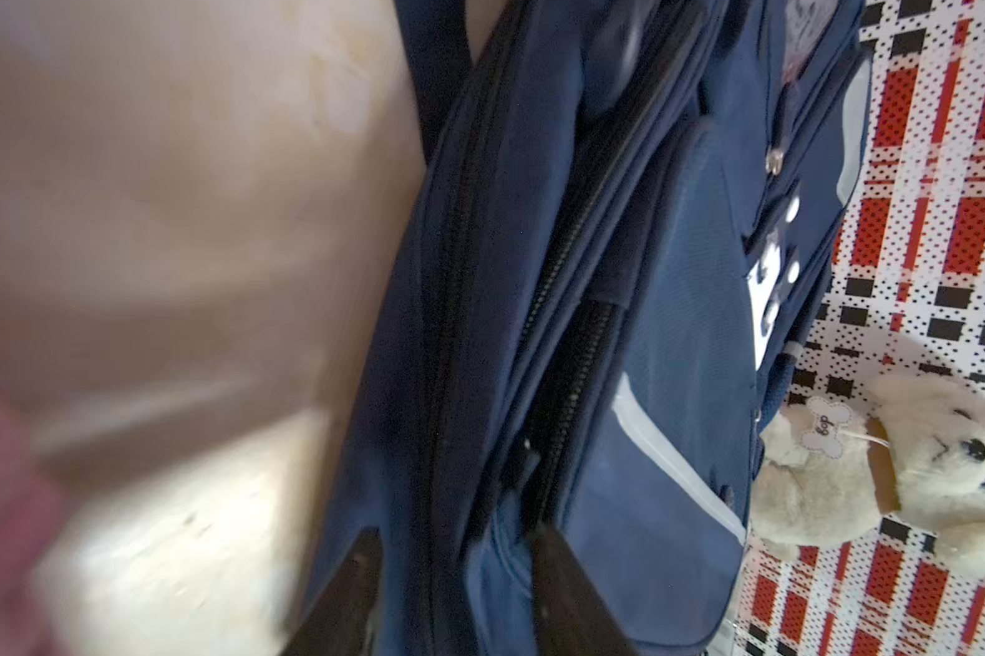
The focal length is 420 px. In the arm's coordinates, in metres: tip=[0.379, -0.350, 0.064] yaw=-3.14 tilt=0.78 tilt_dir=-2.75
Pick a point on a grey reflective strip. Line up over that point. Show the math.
Grey reflective strip: pixel (638, 425)
Spot straight below the gripper: (436, 533)
Gap right in the image ≈ 0.084 m
Gap up in the image ≈ 0.002 m
Image right, in the arm's axes = (cos(yaw), sin(yaw)) = (cos(-3.14), sin(-3.14)) = (-1.000, -0.002)
Image up, in the arm's axes = (-sin(yaw), cos(yaw)) = (0.002, -1.000)
Move = gap right * image right + gap up * image up = 0.084 * (-1.000, -0.002) + 0.002 * (0.002, -1.000) = (-0.084, -0.002) m
Goal = tip + move = (0.379, -0.350) + (-0.084, -0.002) = (0.295, -0.352) m
Length of the move = sqrt((-0.084)^2 + (-0.002)^2) = 0.084 m
Lined up to begin with (within 0.02 m)? 0.084 >= 0.02, so no
